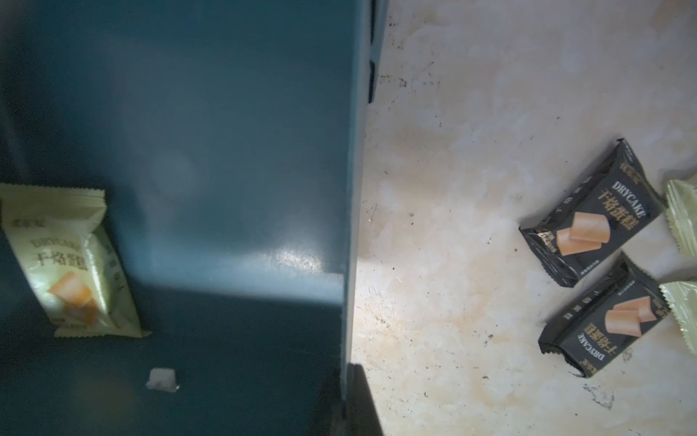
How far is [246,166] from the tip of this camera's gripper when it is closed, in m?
0.10

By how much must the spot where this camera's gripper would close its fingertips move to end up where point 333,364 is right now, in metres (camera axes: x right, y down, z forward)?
(-0.011, 0.021, 0.041)

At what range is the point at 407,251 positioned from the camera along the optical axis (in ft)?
0.63

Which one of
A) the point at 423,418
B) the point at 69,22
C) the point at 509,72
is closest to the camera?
the point at 69,22

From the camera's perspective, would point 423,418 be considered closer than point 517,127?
No

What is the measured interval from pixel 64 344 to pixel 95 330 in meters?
0.02

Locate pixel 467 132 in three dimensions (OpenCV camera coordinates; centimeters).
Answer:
(8.5, -6.0, 16.9)

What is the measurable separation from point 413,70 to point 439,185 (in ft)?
0.24

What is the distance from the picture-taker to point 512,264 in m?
0.18

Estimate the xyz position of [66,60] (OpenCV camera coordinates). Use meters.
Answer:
(-0.137, -0.077, 0.121)

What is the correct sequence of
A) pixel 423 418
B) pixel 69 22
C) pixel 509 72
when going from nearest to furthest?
pixel 69 22
pixel 509 72
pixel 423 418

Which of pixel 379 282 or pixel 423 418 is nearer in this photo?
pixel 379 282

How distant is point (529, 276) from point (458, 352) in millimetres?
80

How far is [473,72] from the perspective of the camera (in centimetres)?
16.1

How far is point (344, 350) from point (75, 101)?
0.17 meters

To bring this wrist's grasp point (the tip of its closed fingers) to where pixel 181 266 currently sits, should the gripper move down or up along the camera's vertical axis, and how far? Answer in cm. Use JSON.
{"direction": "up", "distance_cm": 3.0}

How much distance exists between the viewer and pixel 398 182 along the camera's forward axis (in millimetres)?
181

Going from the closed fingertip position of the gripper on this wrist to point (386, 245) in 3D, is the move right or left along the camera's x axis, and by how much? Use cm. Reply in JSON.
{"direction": "right", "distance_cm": 2.8}

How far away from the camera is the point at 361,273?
0.653 feet

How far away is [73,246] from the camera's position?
0.12 m

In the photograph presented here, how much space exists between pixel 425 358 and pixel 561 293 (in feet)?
0.38

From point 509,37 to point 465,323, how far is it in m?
0.19

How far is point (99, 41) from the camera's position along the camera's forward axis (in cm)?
11.7

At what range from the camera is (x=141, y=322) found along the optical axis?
145 millimetres

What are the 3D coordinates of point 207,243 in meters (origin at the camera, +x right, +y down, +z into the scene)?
(-0.074, 0.009, 0.133)

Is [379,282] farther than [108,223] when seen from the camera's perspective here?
Yes

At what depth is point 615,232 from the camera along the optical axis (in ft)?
0.52
